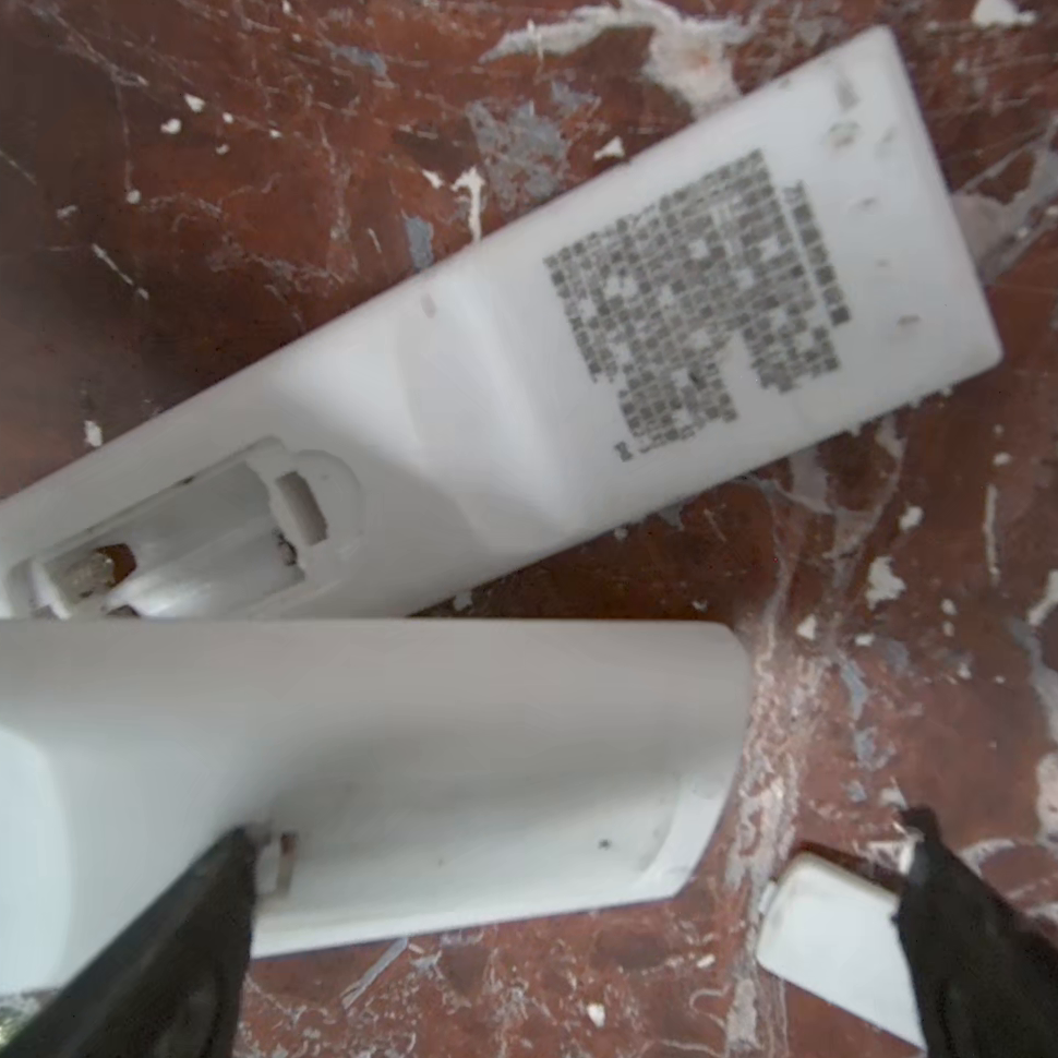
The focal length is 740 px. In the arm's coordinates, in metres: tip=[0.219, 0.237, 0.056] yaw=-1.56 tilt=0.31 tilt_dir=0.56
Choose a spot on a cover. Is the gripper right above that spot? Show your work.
Cover: pixel (838, 927)
Where the gripper would land: (575, 806)
Gap right in the image ≈ 0.046 m
Gap up in the image ≈ -0.043 m
Image right, in the arm's axes = (cos(yaw), sin(yaw)) = (cos(-1.56), sin(-1.56)) = (0.011, -1.000)
Image up, in the arm's axes = (-sin(yaw), cos(yaw)) = (1.000, 0.011)
Move = gap right × image right + gap up × image up = 0.046 × (0.011, -1.000) + (-0.043) × (1.000, 0.011) = (-0.042, -0.046) m
Goal = tip + move = (0.219, 0.237) + (-0.042, -0.046) = (0.177, 0.191) m
Distance to move = √((-0.042)² + (-0.046)²) = 0.062 m
Lined up (within 0.02 m)? 0.062 ≥ 0.02, so no
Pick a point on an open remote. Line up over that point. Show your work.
Open remote: pixel (511, 385)
Where the gripper would land: (575, 806)
Gap right in the image ≈ -0.013 m
Gap up in the image ≈ 0.055 m
Image right, in the arm's axes = (cos(yaw), sin(yaw)) = (cos(-1.56), sin(-1.56)) = (0.011, -1.000)
Image up, in the arm's axes = (-sin(yaw), cos(yaw)) = (1.000, 0.011)
Move = gap right × image right + gap up × image up = -0.013 × (0.011, -1.000) + 0.055 × (1.000, 0.011) = (0.055, 0.014) m
Goal = tip + move = (0.219, 0.237) + (0.055, 0.014) = (0.274, 0.251) m
Distance to move = √(0.055² + 0.014²) = 0.057 m
Lined up already (within 0.02 m)? 0.057 ≥ 0.02, so no
